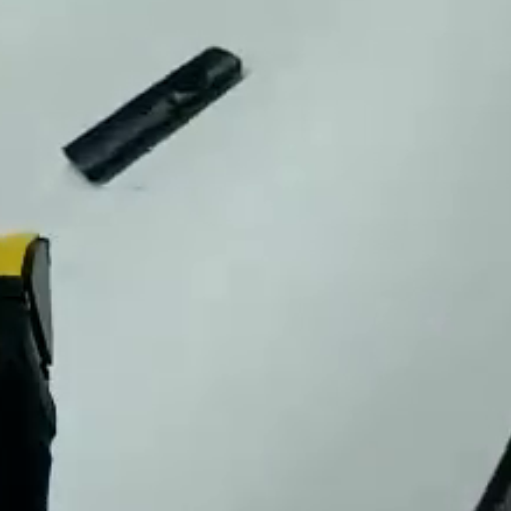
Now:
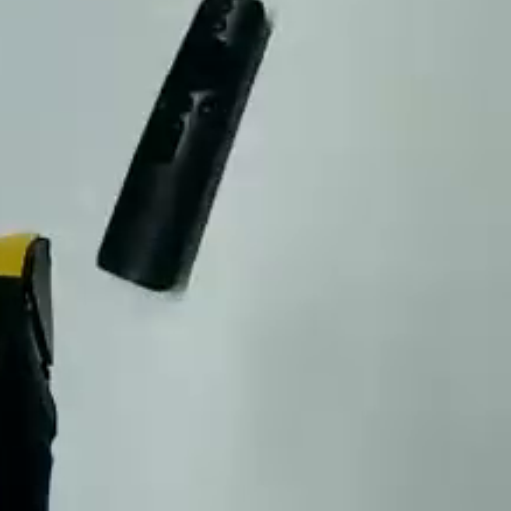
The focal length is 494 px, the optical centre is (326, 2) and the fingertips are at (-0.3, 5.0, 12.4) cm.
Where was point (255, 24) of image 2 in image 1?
[231, 73]
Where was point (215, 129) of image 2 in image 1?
[173, 116]
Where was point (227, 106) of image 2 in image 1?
[187, 108]
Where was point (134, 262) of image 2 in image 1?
[89, 159]
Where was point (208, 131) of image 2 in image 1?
[170, 115]
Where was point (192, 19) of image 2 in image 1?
[197, 54]
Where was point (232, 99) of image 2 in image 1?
[192, 105]
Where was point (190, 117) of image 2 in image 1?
[163, 102]
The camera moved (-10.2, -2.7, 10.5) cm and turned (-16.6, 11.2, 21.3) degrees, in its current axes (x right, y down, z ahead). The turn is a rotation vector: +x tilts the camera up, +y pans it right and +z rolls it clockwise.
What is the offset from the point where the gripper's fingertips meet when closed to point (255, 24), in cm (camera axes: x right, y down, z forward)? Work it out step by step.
In image 1: (231, 73)
Lens distortion: small
Corrected for the turn = (231, 73) rotated by (16.6, -11.2, -21.3) degrees = (136, -19)
Shift in x = 136 − 255 = -119 px
Pixels from centre = 136 − 326 = -190 px
Depth = (focal length × move right − pixels from centre × move ahead) / shift = (494 × (-10.2) − (-190) × 10.5) / (-119) = (-5038.8 − (-1995)) / (-119) = -3043.8 / (-119) = 25.6 cm
Right of the camera = (x − centre x) × depth / focal length = (255 − 326) × 25.6 / 494 = -3.7 cm
Down from the camera = (y − centre y) × depth / focal length = (24 − 2) × 25.6 / 494 = 1.1 cm
From the fingertips = (right, down, depth) − fingertips = (-3.7, 1.1, 25.6) − (-0.3, 5.0, 12.4) = (-3.4, -3.9, 13.2) cm
Between the fingers? no
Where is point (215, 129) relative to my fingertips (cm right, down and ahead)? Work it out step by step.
In image 1: (173, 116)
Lens distortion: small
Corrected for the turn = (173, 116) rotated by (16.6, -11.2, -21.3) degrees = (99, 44)
Shift in x = 99 − 215 = -116 px
Pixels from centre = 99 − 326 = -227 px
Depth = (focal length × move right − pixels from centre × move ahead) / shift = (494 × (-10.2) − (-227) × 10.5) / (-116) = (-5038.8 − (-2383.5)) / (-116) = -2655.3 / (-116) = 22.9 cm
Right of the camera ≈ -5.3 cm
Down from the camera ≈ 6.1 cm
From the fingertips = (right, down, depth) − fingertips = (-5.3, 6.1, 22.9) − (-0.3, 5.0, 12.4) = (-5.0, 1.1, 10.5) cm
Between the fingers? no
